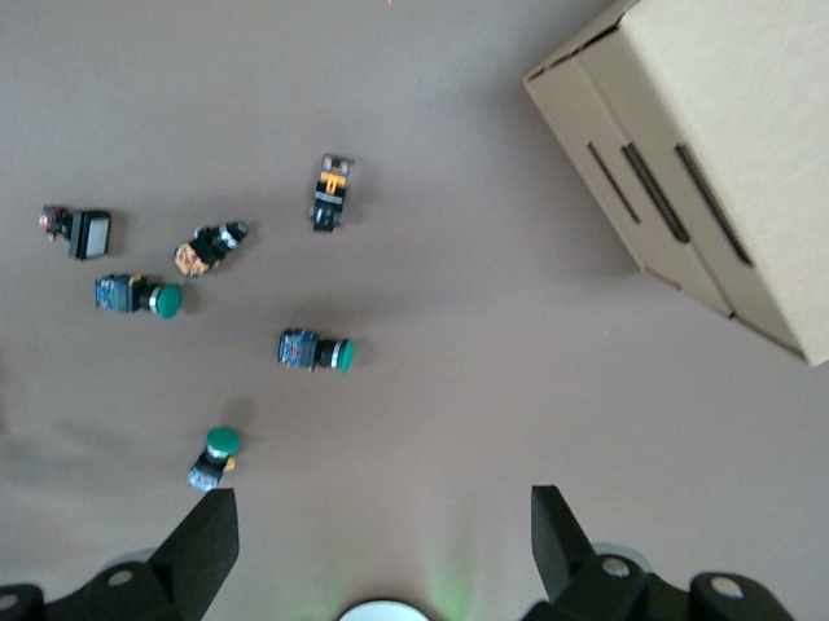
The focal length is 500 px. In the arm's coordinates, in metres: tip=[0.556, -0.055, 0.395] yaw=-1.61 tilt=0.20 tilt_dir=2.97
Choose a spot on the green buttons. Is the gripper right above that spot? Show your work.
Green buttons: pixel (315, 352)
Going straight down, the gripper lands at: (413, 253)
Gap right in the picture: about -0.109 m
Gap up in the picture: about -0.106 m
Picture right, in the arm's axes = (cos(yaw), sin(yaw)) = (cos(-1.61), sin(-1.61)) = (-0.039, -0.999)
Picture up, in the arm's axes = (-sin(yaw), cos(yaw)) = (0.999, -0.039)
Move = gap right * picture right + gap up * picture up = -0.109 * (-0.039, -0.999) + (-0.106) * (0.999, -0.039) = (-0.102, 0.113) m
Target = tip + move = (0.556, -0.055) + (-0.102, 0.113) = (0.454, 0.058) m
Distance to move = sqrt((-0.102)^2 + 0.113^2) = 0.152 m
Lined up (within 0.02 m)? 0.152 >= 0.02, so no
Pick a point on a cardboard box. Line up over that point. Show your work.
Cardboard box: pixel (726, 157)
Going straight down, the gripper lands at: (413, 253)
Gap right in the picture: about 0.177 m
Gap up in the picture: about 0.103 m
Picture right, in the arm's axes = (cos(yaw), sin(yaw)) = (cos(-1.61), sin(-1.61)) = (-0.039, -0.999)
Picture up, in the arm's axes = (-sin(yaw), cos(yaw)) = (0.999, -0.039)
Move = gap right * picture right + gap up * picture up = 0.177 * (-0.039, -0.999) + 0.103 * (0.999, -0.039) = (0.096, -0.181) m
Target = tip + move = (0.556, -0.055) + (0.096, -0.181) = (0.652, -0.236) m
Distance to move = sqrt(0.096^2 + (-0.181)^2) = 0.205 m
Lined up before moving (within 0.02 m)? 0.205 >= 0.02, so no
